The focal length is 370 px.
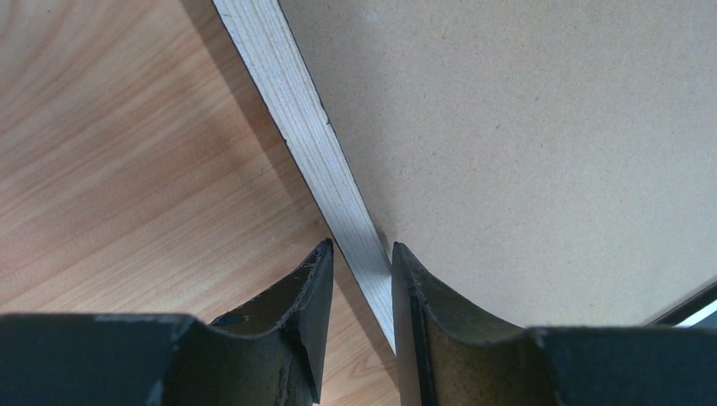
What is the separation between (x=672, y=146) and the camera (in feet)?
0.654

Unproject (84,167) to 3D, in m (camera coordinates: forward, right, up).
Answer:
(0.114, -0.089, 0.012)

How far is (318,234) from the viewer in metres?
0.154

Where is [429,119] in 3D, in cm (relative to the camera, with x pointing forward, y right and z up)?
(14.4, 2.5, 3.4)

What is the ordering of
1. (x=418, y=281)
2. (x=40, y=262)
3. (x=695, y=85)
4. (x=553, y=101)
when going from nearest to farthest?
(x=418, y=281)
(x=40, y=262)
(x=553, y=101)
(x=695, y=85)

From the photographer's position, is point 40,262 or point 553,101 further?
point 553,101

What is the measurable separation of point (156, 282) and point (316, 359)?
3.13 inches

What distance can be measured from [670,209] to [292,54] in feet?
0.801

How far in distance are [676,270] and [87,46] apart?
0.346 meters

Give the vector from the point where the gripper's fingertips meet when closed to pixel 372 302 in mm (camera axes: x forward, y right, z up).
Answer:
(14, 5, -25)

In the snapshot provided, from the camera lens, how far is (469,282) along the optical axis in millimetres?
191

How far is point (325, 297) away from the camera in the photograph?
0.112 metres

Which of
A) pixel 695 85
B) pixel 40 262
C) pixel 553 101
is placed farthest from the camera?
pixel 695 85

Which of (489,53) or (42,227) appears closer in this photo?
(42,227)

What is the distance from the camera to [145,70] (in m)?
0.109

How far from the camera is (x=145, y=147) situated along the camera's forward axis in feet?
0.386

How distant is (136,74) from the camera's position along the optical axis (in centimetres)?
10.9

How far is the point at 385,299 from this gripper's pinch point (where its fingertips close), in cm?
3.1

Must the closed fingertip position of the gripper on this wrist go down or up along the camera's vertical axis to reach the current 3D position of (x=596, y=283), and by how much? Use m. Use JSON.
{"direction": "down", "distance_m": 0.032}

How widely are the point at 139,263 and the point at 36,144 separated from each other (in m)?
0.049

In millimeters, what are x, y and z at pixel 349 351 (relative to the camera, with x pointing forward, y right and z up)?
(190, -8, -75)

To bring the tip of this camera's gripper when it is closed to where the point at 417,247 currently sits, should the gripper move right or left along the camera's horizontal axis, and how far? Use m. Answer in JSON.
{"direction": "right", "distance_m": 0.026}

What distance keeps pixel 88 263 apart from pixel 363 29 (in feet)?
0.409

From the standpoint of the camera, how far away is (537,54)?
0.148 metres

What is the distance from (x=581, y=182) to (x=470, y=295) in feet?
0.269

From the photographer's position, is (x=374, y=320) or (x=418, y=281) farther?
(x=374, y=320)

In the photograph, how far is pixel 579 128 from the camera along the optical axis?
17.2 centimetres
